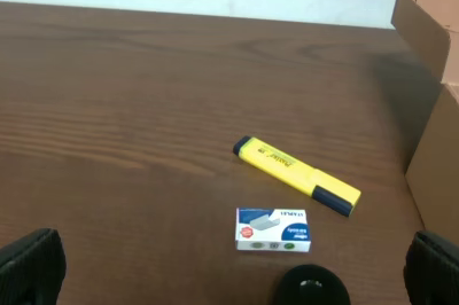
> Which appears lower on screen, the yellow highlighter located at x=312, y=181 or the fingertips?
The fingertips are lower in the image.
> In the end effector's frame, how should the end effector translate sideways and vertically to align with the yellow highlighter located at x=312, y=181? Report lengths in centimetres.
In the end effector's frame, pointing the fingers straight at the yellow highlighter located at x=312, y=181 calls for a shift of 6.7 centimetres to the right and 11.0 centimetres down.
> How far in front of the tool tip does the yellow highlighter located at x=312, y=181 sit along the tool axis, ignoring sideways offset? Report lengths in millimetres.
It's 184 millimetres.
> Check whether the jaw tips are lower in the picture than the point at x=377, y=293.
No.
